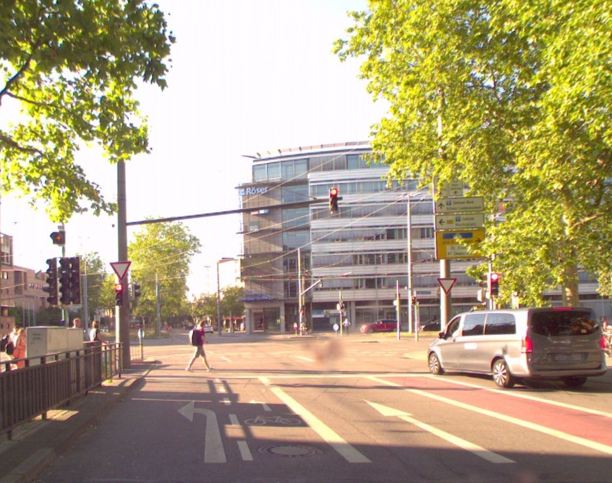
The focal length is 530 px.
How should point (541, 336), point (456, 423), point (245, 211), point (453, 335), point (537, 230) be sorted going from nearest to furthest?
point (456, 423)
point (541, 336)
point (453, 335)
point (245, 211)
point (537, 230)

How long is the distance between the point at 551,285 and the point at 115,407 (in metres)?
18.0

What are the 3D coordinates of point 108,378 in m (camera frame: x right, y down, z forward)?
(-5.39, 3.65, 13.28)

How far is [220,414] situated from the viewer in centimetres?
845

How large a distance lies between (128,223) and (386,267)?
58673 mm

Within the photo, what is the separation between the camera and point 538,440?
7.23 meters

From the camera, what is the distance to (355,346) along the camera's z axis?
3323 centimetres

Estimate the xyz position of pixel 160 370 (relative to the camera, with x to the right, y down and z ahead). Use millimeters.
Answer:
(-5040, 4335, 17130)

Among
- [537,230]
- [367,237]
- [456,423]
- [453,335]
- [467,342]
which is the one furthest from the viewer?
[367,237]

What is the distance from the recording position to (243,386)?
12.6 meters

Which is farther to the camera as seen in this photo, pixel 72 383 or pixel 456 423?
pixel 72 383

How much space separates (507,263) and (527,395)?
13624 mm

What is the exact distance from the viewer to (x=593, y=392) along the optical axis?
12098 mm

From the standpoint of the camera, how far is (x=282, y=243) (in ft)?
251

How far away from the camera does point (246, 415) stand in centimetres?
854

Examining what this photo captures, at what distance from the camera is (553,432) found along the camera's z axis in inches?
304

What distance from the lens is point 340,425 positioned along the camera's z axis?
7.76 meters

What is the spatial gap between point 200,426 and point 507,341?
8.25 meters

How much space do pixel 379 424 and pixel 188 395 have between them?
180 inches

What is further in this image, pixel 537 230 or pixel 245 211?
pixel 537 230

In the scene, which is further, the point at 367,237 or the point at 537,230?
the point at 367,237

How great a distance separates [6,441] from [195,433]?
8.19 ft

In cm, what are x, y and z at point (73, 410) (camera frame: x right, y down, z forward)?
(-385, 274, 789)
